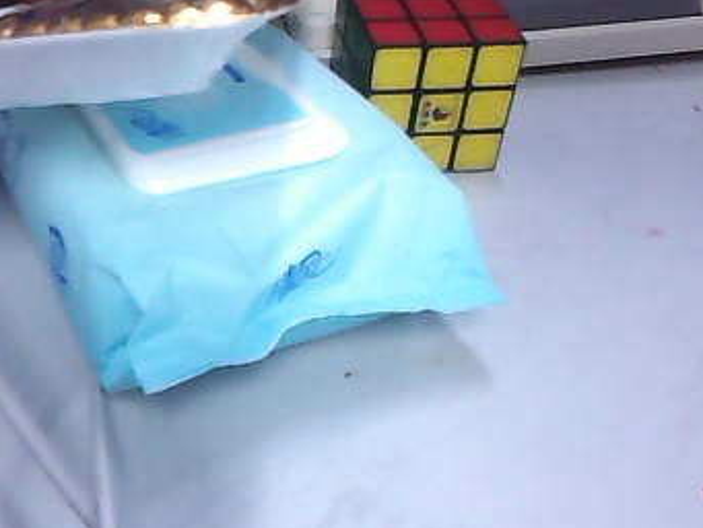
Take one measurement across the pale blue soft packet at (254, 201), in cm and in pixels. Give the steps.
Real size ~ 11.3 cm
Endpoints: (49, 263), (421, 152)
Apparent size = sqrt((421 - 49)**2 + (263 - 152)**2) = 388 px
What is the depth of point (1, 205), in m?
0.329
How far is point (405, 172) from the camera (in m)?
0.270
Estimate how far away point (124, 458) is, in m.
0.247
